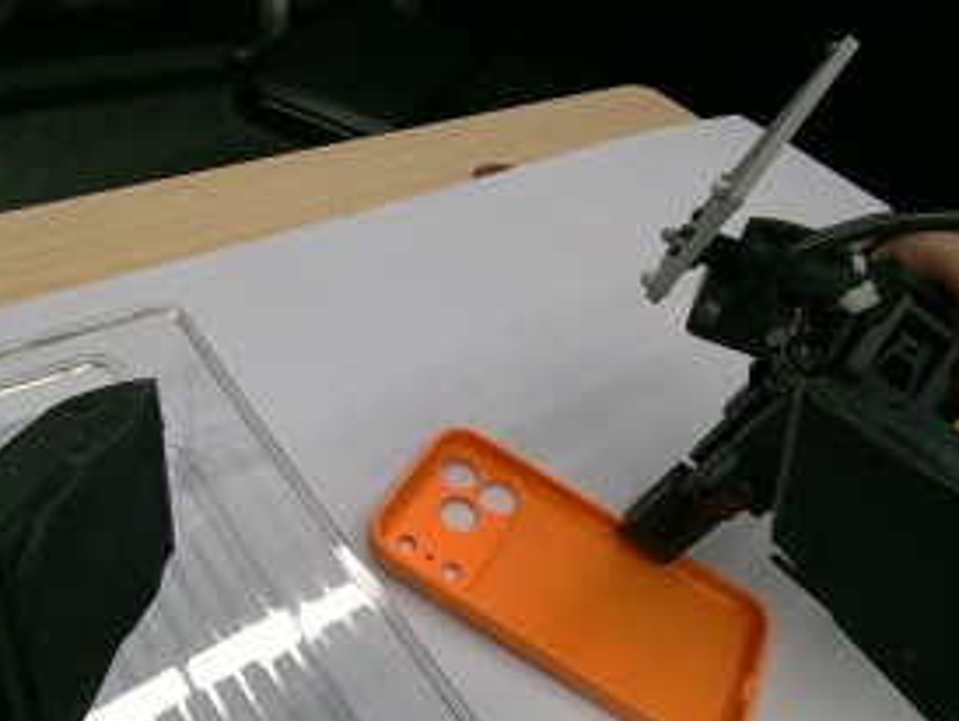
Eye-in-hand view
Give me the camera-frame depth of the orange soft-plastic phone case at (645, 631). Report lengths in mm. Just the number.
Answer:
295
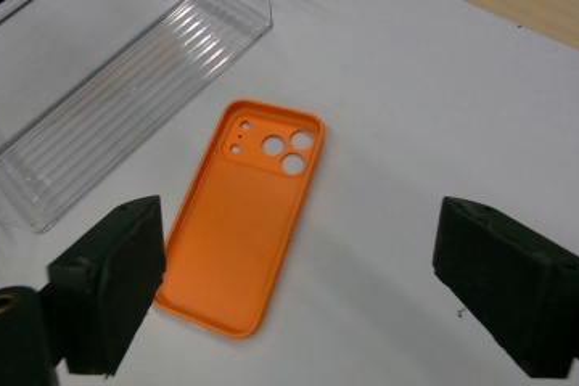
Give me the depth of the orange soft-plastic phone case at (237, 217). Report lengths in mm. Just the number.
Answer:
234
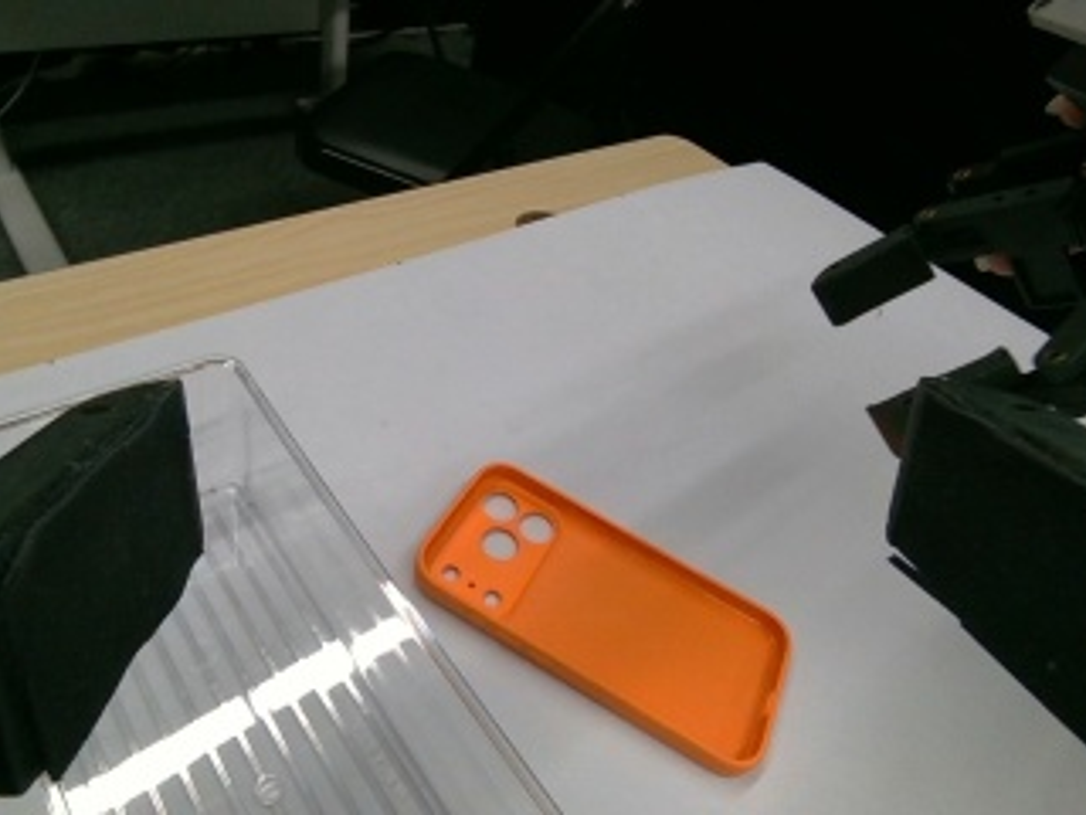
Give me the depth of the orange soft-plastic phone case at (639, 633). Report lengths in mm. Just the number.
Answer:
308
